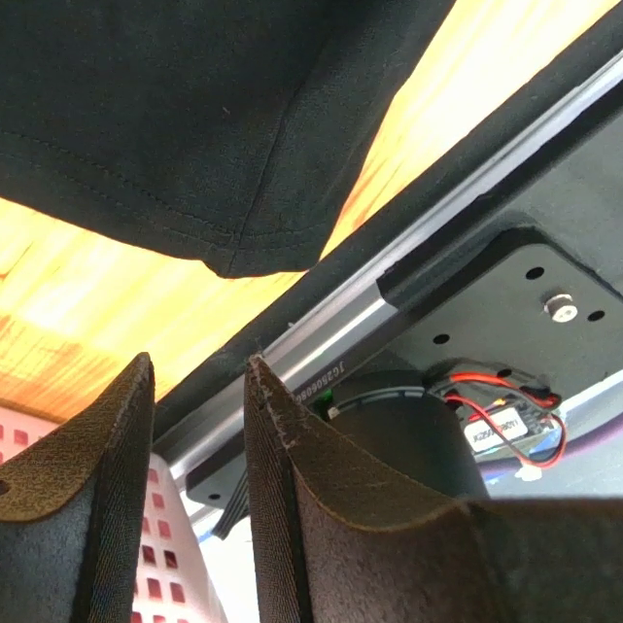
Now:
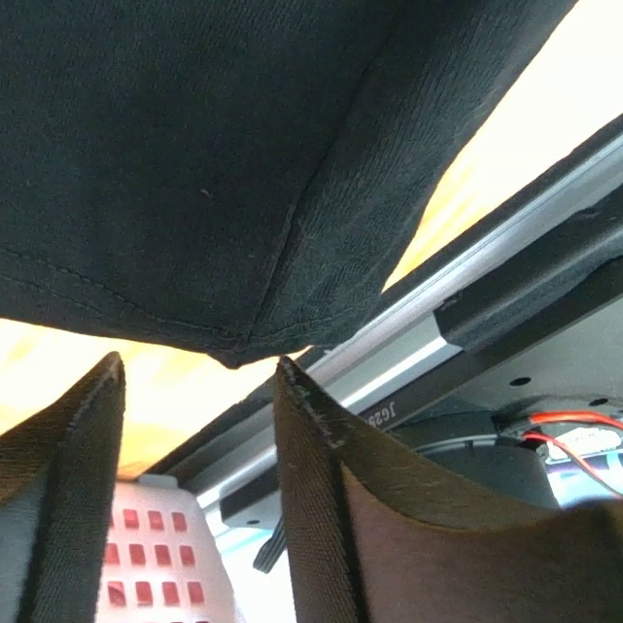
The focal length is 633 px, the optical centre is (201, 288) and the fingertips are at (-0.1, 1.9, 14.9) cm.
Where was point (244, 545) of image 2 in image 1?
[205, 524]
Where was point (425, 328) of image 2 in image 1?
[370, 292]
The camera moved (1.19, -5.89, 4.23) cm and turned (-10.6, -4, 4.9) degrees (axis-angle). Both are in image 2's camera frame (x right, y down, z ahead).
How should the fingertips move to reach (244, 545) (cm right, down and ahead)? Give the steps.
In image 1: (205, 524)
Lens distortion: small
With the camera's turn undone = (205, 524) rotated by (10.6, 4, -4.9) degrees = (262, 396)
Disparity in y = 396 - 545 = -149 px
Pixels from centre = 396 - 288 = 108 px
Depth = (focal length * move down - pixels from centre * move ahead) / disparity = (633 * (-5.89) - 108 * 4.23) / (-149) = (-3728.37 - 456.84) / (-149) = -4185.21 / (-149) = 28.1 cm
Right of the camera = (x - centre x) * depth / focal length = (244 - 201) * 28.1 / 633 = 1.9 cm
Down from the camera = (y - centre y) * depth / focal length = (545 - 288) * 28.1 / 633 = 11.4 cm
Offset = (right, down, depth) - fingertips = (1.9, 11.4, 28.1) - (-0.1, 1.9, 14.9) = (2.0, 9.5, 13.2) cm
Between the fingers? no
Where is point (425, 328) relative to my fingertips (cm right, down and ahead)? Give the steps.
In image 1: (370, 292)
Lens distortion: small
With the camera's turn undone = (370, 292) rotated by (10.6, 4, -4.9) degrees = (417, 155)
Disparity in y = 155 - 328 = -173 px
Pixels from centre = 155 - 288 = -133 px
Depth = (focal length * move down - pixels from centre * move ahead) / disparity = (633 * (-5.89) - (-133) * 4.23) / (-173) = (-3728.37 - (-562.59)) / (-173) = -3165.78 / (-173) = 18.3 cm
Right of the camera = (x - centre x) * depth / focal length = (425 - 201) * 18.3 / 633 = 6.5 cm
Down from the camera = (y - centre y) * depth / focal length = (328 - 288) * 18.3 / 633 = 1.2 cm
Offset = (right, down, depth) - fingertips = (6.5, 1.2, 18.3) - (-0.1, 1.9, 14.9) = (6.6, -0.7, 3.4) cm
Between the fingers? no
